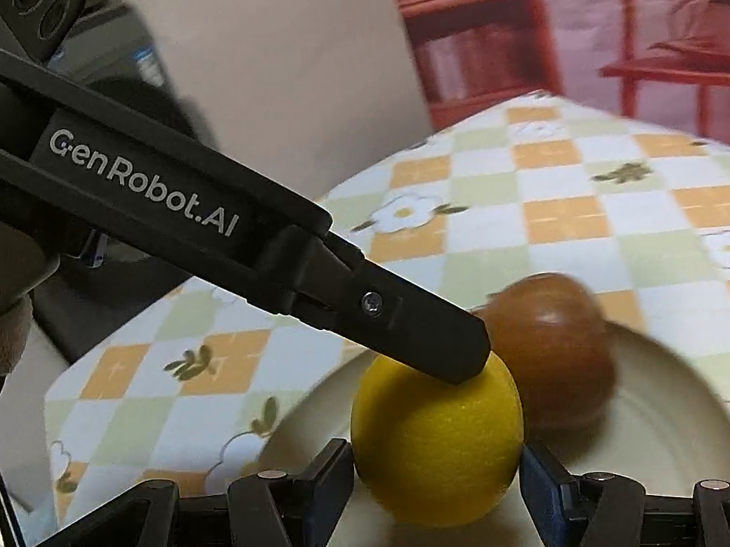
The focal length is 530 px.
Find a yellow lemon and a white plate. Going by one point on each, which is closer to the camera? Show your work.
Yellow lemon: pixel (435, 447), depth: about 12.8 cm
White plate: pixel (665, 432), depth: about 19.8 cm
Depths: 12.8 < 19.8
Closer: yellow lemon
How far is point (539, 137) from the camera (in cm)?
45.4
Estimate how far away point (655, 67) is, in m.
0.674
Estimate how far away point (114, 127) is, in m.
0.062
